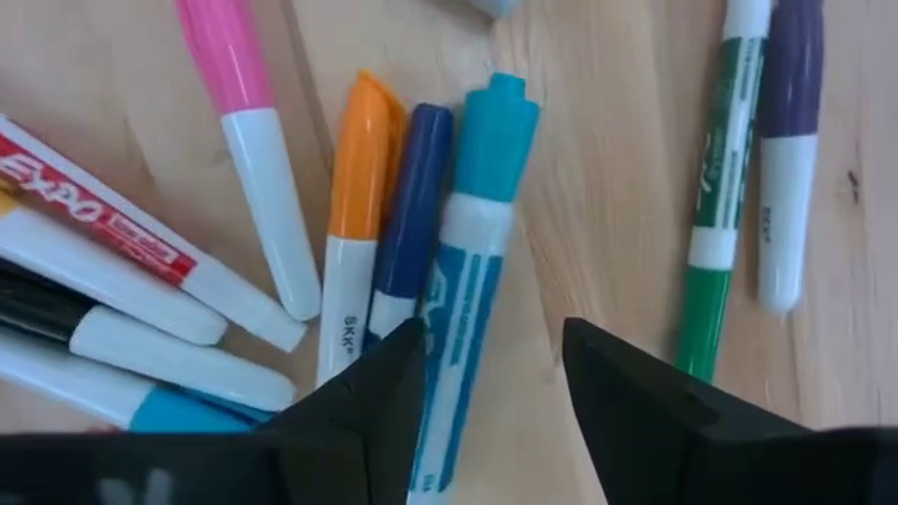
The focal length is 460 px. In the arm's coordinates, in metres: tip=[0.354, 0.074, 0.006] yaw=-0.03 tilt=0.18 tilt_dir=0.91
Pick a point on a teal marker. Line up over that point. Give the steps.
Teal marker: at (470, 281)
Going straight down, the gripper lands at: (491, 327)
Error right in the picture ≈ -0.005 m
Error up in the picture ≈ 0.013 m
Picture right, in the arm's axes = (cos(yaw), sin(yaw)) = (cos(-0.03), sin(-0.03)) = (1.000, -0.030)
Picture up, in the arm's axes = (-sin(yaw), cos(yaw)) = (0.030, 1.000)
Move = error right · picture right + error up · picture up = -0.005 · (1.000, -0.030) + 0.013 · (0.030, 1.000) = (-0.005, 0.013) m
New position = tip + move = (0.354, 0.074) + (-0.005, 0.013) = (0.349, 0.087) m
Length of the move = √((-0.005)² + 0.013²) = 0.014 m
Lined up before the move (within 0.02 m)? 0.014 < 0.02, so yes
